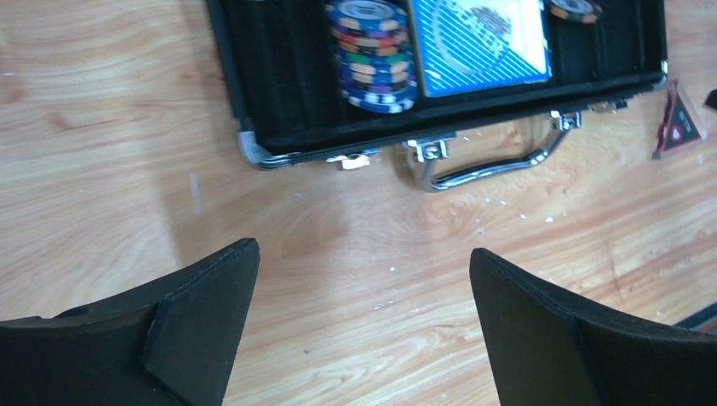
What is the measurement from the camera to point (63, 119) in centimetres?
16.8

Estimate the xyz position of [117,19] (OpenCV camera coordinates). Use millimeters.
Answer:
(-118, -89, 172)

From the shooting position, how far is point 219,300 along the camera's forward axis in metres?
0.110

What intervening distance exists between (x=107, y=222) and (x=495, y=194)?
0.233m

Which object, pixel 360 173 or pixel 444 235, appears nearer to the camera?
pixel 360 173

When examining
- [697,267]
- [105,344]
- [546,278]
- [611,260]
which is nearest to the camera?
[105,344]

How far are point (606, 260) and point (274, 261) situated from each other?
0.889ft

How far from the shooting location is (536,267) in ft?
0.903

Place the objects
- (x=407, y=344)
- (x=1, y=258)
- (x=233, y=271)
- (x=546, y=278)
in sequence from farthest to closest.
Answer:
(x=546, y=278), (x=407, y=344), (x=1, y=258), (x=233, y=271)

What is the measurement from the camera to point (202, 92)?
0.615 feet

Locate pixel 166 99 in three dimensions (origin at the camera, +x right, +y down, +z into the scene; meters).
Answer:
(-0.100, -0.054, 0.182)

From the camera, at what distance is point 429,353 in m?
0.248

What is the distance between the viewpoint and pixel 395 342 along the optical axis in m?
0.238

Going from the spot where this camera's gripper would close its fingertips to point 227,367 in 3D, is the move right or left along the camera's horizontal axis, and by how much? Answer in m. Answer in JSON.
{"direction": "left", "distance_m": 0.045}

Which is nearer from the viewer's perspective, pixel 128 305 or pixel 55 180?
pixel 128 305

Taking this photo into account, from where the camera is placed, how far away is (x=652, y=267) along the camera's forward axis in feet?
1.060

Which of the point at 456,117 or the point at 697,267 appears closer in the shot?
the point at 456,117

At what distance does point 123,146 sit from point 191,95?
4.2cm

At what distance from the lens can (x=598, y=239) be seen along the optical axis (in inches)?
11.68

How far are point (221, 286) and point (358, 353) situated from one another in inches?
5.55

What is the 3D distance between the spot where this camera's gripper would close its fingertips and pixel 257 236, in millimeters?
80

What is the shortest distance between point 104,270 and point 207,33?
0.130 m

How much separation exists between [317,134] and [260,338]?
0.395ft

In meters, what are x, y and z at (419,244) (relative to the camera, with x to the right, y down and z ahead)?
(0.036, 0.024, 0.239)

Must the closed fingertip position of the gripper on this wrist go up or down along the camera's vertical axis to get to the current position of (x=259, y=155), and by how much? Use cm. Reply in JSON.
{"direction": "up", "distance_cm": 4.2}

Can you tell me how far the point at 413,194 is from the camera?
0.235m

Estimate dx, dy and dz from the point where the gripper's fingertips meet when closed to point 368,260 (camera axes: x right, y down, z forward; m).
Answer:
(0.003, 0.015, 0.078)
